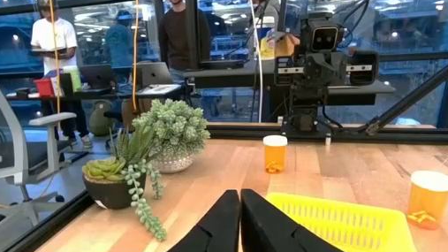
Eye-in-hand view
Quick check: is the yellow basket at pixel (365, 229) left or right of the hand in the frame?
(A) left
(B) right
(B) right
Are the parallel jaws to the left of the white cap at pixel (432, 180)?
(A) Yes
(B) No
(A) Yes
Does a forward move of 3.8 in take the gripper's fingertips past the white cap at pixel (432, 180)?
(A) Yes
(B) No
(B) No
gripper needs to close in on the yellow basket at pixel (365, 229) — up or down in the frame?
(A) up
(B) down
(B) down
